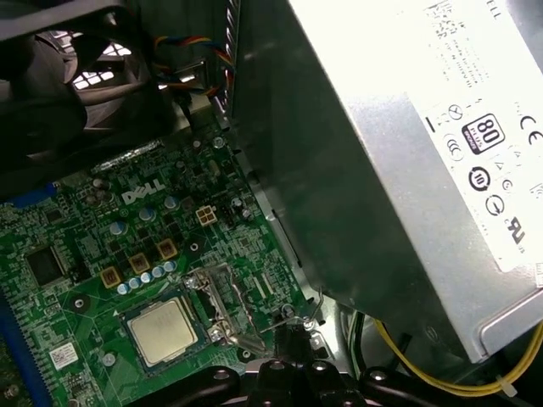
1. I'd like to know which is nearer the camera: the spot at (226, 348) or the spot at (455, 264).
The spot at (455, 264).
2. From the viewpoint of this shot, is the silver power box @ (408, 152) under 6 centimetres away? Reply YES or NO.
NO.
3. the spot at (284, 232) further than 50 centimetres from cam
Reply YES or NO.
NO.
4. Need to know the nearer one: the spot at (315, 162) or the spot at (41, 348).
The spot at (315, 162).
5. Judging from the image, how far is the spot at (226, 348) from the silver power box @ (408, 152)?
~17.2 centimetres.
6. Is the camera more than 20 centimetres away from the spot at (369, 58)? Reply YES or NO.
NO.
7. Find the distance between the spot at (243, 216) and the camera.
~21.4 centimetres.
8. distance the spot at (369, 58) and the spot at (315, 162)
~4.2 centimetres.
